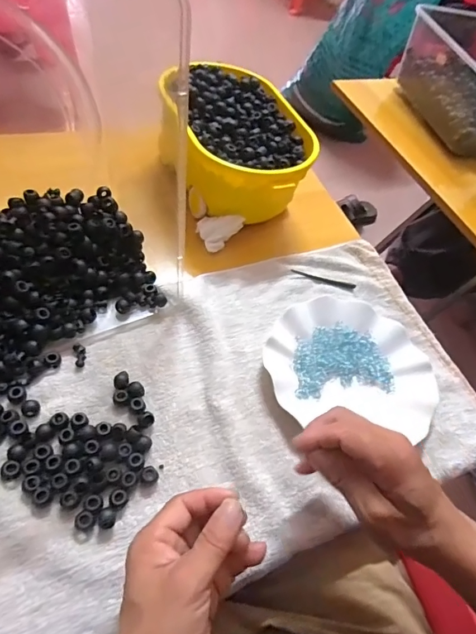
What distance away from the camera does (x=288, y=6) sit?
7.599 feet

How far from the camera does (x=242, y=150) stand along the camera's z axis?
0.530m

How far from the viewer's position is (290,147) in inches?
21.83

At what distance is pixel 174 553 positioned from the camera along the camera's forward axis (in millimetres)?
296

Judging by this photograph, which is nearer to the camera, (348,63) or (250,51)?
(348,63)

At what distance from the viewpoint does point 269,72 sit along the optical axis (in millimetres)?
2211

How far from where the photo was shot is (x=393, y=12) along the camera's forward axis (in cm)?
133.1

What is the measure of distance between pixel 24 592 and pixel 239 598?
182 millimetres

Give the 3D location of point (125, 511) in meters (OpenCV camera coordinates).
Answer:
(-0.092, 0.161, 0.361)

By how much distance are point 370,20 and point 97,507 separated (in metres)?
1.575

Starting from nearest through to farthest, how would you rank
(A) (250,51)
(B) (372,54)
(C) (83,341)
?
(C) (83,341)
(B) (372,54)
(A) (250,51)

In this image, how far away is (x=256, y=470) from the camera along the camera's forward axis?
0.400 m

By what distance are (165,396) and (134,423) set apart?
0.040 meters

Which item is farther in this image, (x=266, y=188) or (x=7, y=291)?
(x=266, y=188)

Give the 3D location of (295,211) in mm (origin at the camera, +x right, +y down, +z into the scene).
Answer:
(82, -151, 630)

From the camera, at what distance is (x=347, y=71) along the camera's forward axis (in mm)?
1485

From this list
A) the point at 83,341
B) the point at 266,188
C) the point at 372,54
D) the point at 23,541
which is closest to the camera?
the point at 23,541

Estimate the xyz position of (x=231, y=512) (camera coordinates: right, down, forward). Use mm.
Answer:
(-4, 136, 305)

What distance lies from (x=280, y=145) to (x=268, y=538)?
1.454 feet

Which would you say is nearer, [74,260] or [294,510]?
[294,510]

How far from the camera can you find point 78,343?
432 mm

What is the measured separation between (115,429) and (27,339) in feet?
0.389

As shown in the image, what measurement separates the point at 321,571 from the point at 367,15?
1.541 metres
